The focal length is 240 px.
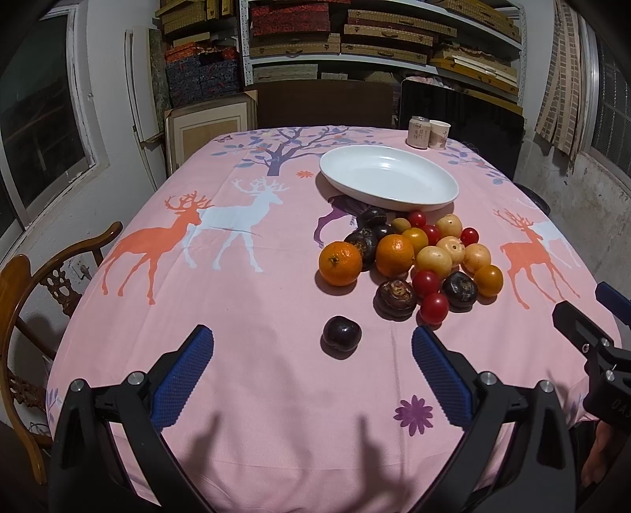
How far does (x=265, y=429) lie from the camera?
0.148 m

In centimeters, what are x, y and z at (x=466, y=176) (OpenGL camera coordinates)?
(37.2, 20.1, -47.2)

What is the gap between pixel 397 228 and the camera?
0.299m

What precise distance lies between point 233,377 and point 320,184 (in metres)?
0.342

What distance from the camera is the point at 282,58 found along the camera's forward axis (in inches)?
41.71

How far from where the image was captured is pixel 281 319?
0.224 metres

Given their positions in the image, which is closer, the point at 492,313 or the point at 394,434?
the point at 394,434

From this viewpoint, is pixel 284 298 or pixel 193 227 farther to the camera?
pixel 193 227

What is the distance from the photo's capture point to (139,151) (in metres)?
1.121

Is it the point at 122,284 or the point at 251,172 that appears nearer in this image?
the point at 122,284

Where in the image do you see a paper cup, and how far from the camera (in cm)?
[439, 134], 56.7 cm

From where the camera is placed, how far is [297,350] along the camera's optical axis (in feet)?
0.658

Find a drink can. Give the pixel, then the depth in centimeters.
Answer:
(419, 132), 56.5 centimeters

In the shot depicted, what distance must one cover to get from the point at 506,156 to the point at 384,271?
5.897 ft

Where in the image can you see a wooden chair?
[15,284]

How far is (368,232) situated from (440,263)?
0.089 meters

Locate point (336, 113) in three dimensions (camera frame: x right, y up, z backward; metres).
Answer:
(0.147, 0.879, -1.266)

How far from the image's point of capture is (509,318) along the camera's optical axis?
207 mm

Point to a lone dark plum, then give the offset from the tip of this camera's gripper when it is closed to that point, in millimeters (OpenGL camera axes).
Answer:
(341, 334), offset (24, -25, -58)

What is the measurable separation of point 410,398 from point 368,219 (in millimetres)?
208

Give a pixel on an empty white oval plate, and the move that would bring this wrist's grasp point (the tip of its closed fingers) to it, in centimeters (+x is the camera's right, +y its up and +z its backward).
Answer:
(389, 178), offset (14.8, 19.1, -29.8)

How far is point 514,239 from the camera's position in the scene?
30.8 cm
